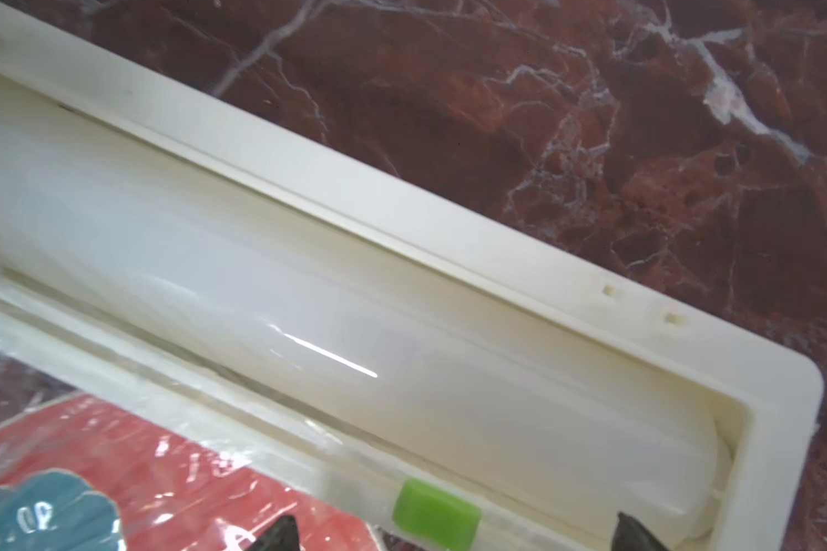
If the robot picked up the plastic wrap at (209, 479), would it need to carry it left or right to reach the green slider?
Right
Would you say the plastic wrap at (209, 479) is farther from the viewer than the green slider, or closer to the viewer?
Farther
